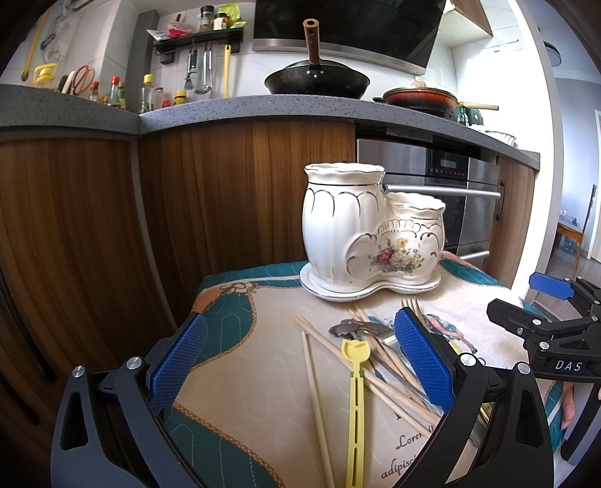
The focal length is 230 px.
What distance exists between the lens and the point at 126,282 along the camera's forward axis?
326 millimetres

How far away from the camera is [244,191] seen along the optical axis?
1.474 ft

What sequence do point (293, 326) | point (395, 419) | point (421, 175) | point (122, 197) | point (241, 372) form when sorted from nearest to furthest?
1. point (395, 419)
2. point (241, 372)
3. point (293, 326)
4. point (122, 197)
5. point (421, 175)

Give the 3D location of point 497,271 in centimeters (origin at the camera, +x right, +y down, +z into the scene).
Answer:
(85.6, 11.6, 74.1)

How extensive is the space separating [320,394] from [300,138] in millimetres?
432

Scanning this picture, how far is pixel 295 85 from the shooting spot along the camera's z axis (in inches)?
22.77

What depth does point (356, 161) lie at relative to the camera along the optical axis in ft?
1.577

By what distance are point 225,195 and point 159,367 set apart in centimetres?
41.8

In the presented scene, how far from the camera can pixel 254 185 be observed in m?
0.449

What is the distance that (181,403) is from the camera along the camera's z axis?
0.130 metres

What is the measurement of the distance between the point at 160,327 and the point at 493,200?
3.476 feet

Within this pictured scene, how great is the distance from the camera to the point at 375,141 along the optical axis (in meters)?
0.466

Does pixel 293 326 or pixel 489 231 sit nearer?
pixel 293 326

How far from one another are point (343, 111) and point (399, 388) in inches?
17.97

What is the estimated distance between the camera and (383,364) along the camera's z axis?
17.2 cm

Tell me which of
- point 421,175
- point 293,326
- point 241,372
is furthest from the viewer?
point 421,175

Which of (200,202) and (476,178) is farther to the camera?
(476,178)

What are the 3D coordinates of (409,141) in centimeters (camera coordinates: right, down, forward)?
(32.3, -30.6, 59.0)

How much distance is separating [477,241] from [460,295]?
57.5 centimetres

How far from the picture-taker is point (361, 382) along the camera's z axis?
5.70 inches

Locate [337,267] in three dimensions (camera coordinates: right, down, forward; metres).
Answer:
(0.037, 0.024, 0.234)

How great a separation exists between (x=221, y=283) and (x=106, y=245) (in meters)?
0.208
